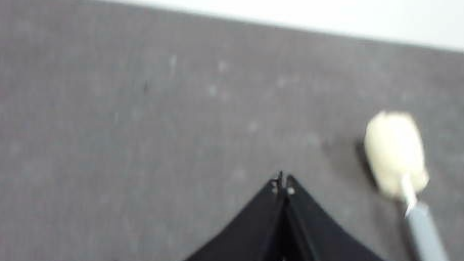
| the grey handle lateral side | right |
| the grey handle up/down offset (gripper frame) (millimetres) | down by 168 |
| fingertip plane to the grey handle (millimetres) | 185 |
